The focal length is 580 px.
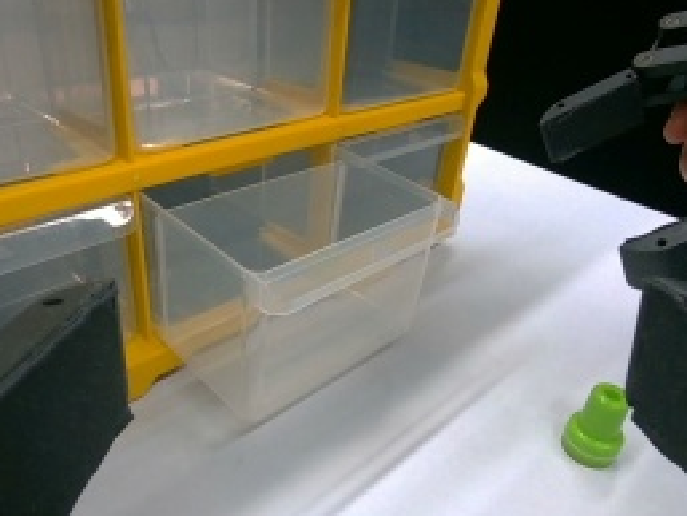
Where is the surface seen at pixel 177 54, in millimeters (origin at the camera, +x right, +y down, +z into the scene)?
(-69, -85, 241)

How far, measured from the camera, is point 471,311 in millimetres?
386

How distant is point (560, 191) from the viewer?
589mm

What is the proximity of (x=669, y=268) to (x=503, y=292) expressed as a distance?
0.230 m

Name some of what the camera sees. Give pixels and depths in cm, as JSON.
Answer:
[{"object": "small green plug", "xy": [597, 426], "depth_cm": 27.4}]

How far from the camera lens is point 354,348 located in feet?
0.983

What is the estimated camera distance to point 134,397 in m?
0.283

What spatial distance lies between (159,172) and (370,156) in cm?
13.2

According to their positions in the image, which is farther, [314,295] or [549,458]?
[549,458]

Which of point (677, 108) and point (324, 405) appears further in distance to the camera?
point (324, 405)

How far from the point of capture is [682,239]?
178 mm

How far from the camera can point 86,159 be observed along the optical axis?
23.0 cm

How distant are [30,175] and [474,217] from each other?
376 millimetres

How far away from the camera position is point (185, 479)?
0.249 m

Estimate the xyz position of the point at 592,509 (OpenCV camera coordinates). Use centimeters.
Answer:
(11.1, 11.3, 26.0)

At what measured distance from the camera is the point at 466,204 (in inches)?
20.96

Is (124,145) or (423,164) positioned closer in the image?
(124,145)

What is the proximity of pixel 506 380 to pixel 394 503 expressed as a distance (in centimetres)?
11.1
